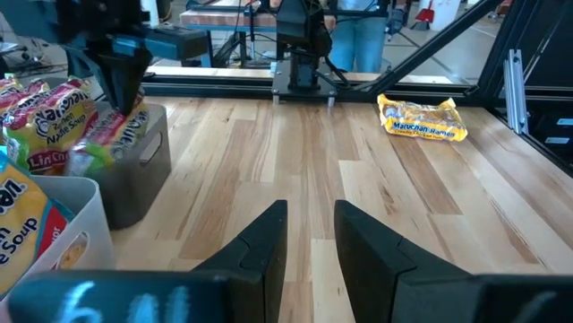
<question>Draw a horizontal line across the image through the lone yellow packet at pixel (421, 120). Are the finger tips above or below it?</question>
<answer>below</answer>
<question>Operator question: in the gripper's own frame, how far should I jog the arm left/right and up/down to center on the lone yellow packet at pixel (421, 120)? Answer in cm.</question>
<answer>19.6 centimeters right, 3.5 centimeters down</answer>
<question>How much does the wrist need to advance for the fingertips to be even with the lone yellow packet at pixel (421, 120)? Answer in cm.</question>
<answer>roughly 35.2 centimeters</answer>
